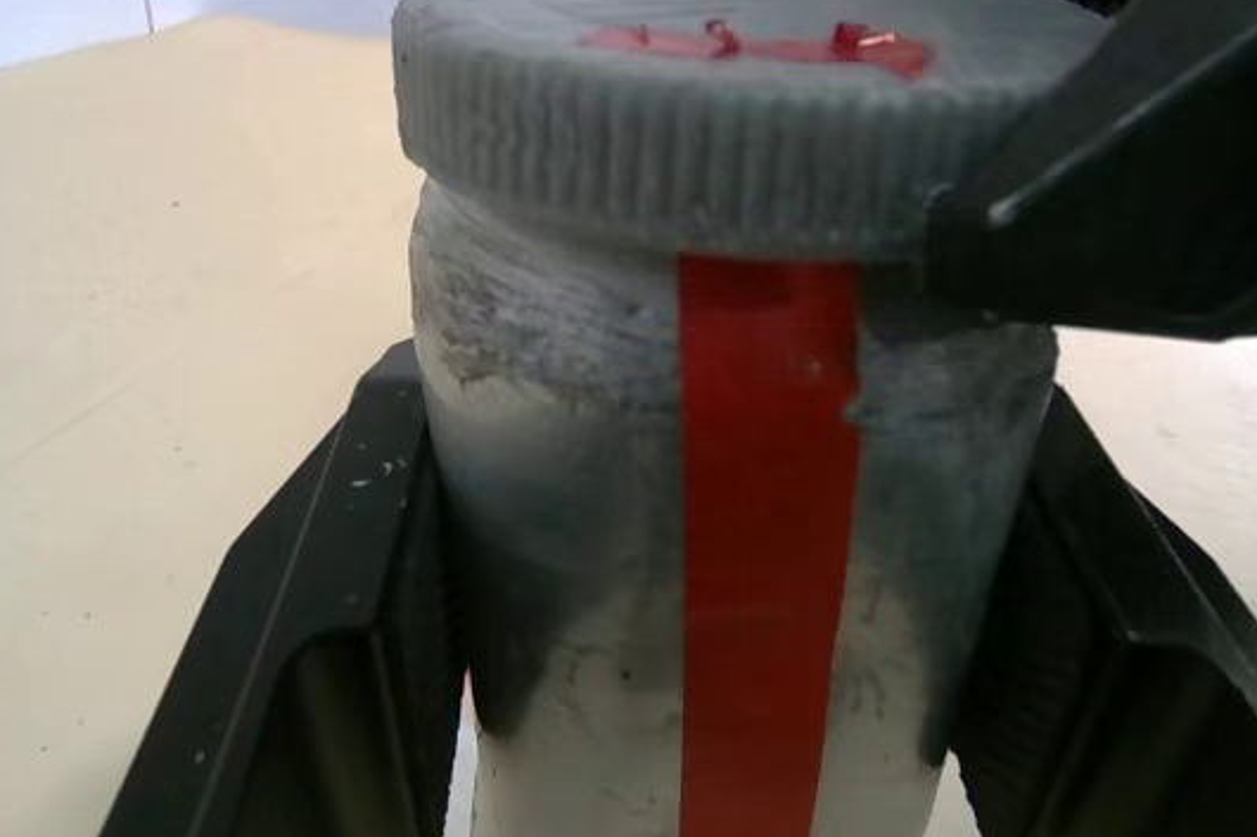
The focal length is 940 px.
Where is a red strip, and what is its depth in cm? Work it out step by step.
Position in the image: (769, 330)
Opposite edges: (686, 557), (847, 557)
Size in the image = 847 - 686 = 161 px
True size: about 1.0 cm
Distance from the camera = focal length * true size / size in the image = 940 * 1.0 / 161 = 5.8 cm
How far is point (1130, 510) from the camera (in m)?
0.065
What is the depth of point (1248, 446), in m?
0.347
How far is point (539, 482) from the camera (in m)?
0.060
